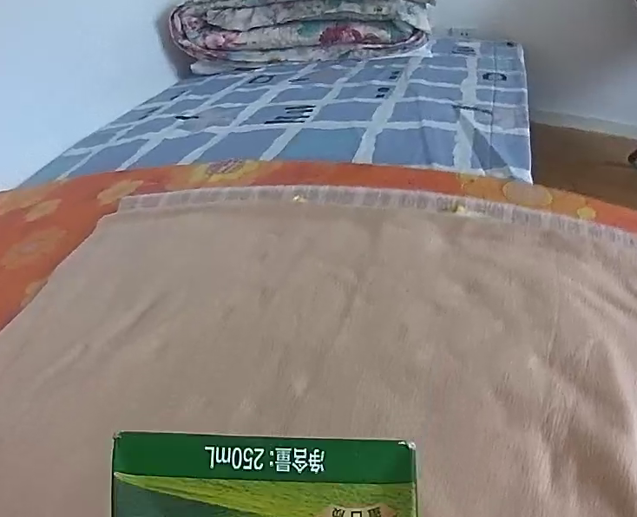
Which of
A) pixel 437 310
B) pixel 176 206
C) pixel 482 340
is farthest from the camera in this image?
pixel 176 206

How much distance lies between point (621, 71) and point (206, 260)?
66.93 inches

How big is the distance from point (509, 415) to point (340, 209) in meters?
0.30

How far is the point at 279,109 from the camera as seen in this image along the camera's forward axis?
1079mm

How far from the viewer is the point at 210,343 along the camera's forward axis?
41.4 centimetres

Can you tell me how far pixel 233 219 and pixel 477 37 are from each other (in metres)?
1.47

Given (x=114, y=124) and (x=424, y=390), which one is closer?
(x=424, y=390)

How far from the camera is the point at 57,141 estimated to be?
1.17 metres

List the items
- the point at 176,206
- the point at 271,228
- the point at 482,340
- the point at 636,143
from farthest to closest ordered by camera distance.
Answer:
1. the point at 636,143
2. the point at 176,206
3. the point at 271,228
4. the point at 482,340

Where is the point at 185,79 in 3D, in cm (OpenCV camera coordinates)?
(-38.7, -57.7, 157.5)

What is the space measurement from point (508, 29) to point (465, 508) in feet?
5.81

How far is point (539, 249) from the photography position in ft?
1.56

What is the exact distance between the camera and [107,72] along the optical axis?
1.31 metres

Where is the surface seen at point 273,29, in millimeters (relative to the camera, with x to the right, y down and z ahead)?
(-108, -675, 1448)

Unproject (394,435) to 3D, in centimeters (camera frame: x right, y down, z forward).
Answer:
(4.9, 10.9, 32.1)

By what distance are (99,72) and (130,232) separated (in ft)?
2.98

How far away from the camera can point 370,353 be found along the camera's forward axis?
1.263ft

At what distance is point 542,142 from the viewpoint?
161.3 centimetres

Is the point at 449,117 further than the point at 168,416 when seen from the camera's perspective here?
Yes

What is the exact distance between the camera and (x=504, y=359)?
36.6 cm

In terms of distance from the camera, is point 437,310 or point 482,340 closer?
point 482,340

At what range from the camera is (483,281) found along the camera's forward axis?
1.454 ft

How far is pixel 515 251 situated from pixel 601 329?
116mm
